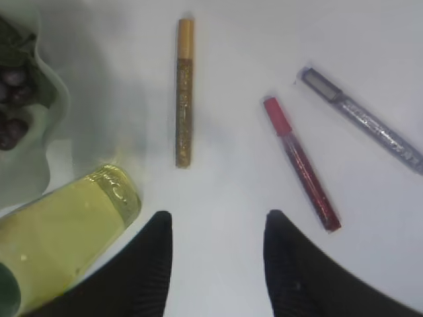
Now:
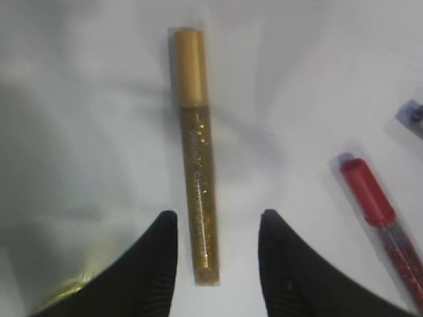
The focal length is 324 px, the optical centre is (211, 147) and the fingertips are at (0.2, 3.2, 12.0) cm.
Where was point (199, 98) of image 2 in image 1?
[187, 54]
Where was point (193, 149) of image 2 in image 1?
[181, 81]
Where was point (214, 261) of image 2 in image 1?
[188, 152]
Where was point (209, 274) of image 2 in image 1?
[184, 159]
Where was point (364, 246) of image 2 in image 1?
[277, 153]
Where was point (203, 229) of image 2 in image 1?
[183, 128]
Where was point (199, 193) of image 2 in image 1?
[182, 106]
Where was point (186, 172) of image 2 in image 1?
[176, 94]
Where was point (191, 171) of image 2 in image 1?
[179, 93]
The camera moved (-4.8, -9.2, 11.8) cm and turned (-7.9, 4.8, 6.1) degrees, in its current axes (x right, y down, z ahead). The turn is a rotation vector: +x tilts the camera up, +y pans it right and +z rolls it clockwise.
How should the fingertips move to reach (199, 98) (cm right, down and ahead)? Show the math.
Match in image 1: (187, 54)
Lens distortion: small
Corrected for the turn = (187, 54) rotated by (7.9, -4.8, -6.1) degrees = (145, 7)
Disparity in y = 7 − 98 = -91 px
Pixels from centre = 7 − 147 = -140 px
Depth = (focal length × move down − pixels from centre × move ahead) ÷ disparity = (324 × (-9.2) − (-140) × 11.8) ÷ (-91) = (-2980.8 − (-1652)) ÷ (-91) = -1328.8 ÷ (-91) = 14.6 cm
Right of the camera = (x − centre x) × depth ÷ focal length = (199 − 211) × 14.6 ÷ 324 = -0.5 cm
Down from the camera = (y − centre y) × depth ÷ focal length = (98 − 147) × 14.6 ÷ 324 = -2.2 cm
From the fingertips = (right, down, depth) − fingertips = (-0.5, -2.2, 14.6) − (0.2, 3.2, 12.0) = (-0.7, -5.4, 2.6) cm
Is that point where the fingertips would close? no
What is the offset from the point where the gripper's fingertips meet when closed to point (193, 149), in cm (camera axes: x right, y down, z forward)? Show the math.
Match in image 1: (181, 81)
Lens distortion: small
Corrected for the turn = (181, 81) rotated by (7.9, -4.8, -6.1) degrees = (142, 37)
Disparity in y = 37 − 149 = -112 px
Pixels from centre = 37 − 147 = -110 px
Depth = (focal length × move down − pixels from centre × move ahead) ÷ disparity = (324 × (-9.2) − (-110) × 11.8) ÷ (-112) = (-2980.8 − (-1298)) ÷ (-112) = -1682.8 ÷ (-112) = 15.0 cm
Right of the camera = (x − centre x) × depth ÷ focal length = (193 − 211) × 15.0 ÷ 324 = -0.8 cm
Down from the camera = (y − centre y) × depth ÷ focal length = (149 − 147) × 15.0 ÷ 324 = 0.1 cm
From the fingertips = (right, down, depth) − fingertips = (-0.8, 0.1, 15.0) − (0.2, 3.2, 12.0) = (-1.0, -3.1, 3.0) cm
Is that point where the fingertips would close? no
